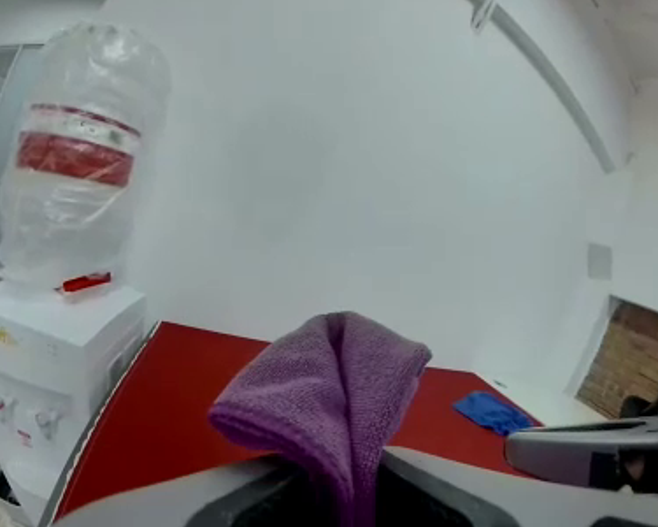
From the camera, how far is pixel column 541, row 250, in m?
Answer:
around 1.013 metres
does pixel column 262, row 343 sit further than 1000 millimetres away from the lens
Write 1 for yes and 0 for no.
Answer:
0
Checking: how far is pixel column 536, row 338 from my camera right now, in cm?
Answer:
around 109.1 centimetres
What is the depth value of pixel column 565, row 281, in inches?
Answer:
around 43.6 inches
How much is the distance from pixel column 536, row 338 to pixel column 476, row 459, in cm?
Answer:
around 100.1 centimetres
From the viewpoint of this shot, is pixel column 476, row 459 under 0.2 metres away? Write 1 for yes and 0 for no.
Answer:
0
